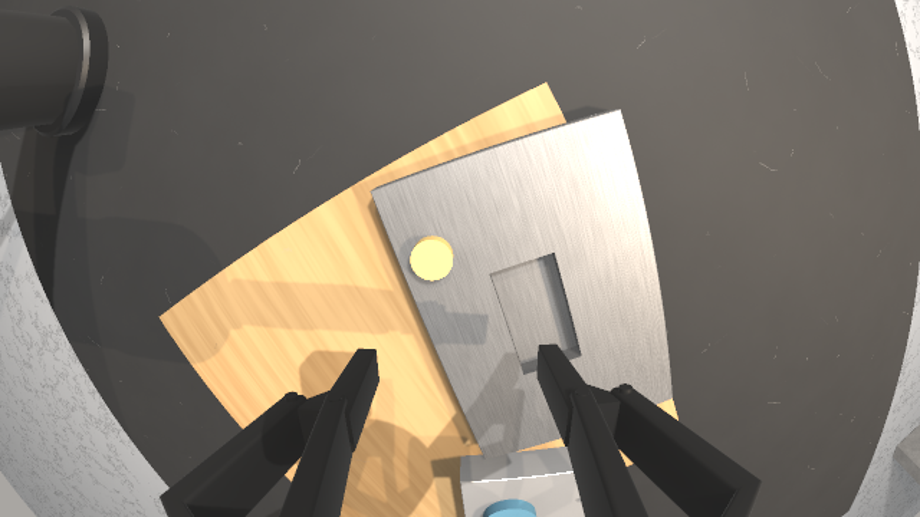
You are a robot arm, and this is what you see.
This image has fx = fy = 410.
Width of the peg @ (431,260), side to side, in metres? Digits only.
0.019
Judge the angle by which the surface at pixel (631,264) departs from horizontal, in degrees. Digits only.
0
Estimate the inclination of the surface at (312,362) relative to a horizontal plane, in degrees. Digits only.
0
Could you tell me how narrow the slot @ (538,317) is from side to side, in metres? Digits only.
0.033
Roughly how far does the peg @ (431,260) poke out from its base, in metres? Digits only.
0.007
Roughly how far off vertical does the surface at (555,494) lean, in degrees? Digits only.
90
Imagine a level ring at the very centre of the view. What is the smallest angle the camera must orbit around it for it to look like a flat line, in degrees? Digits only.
72
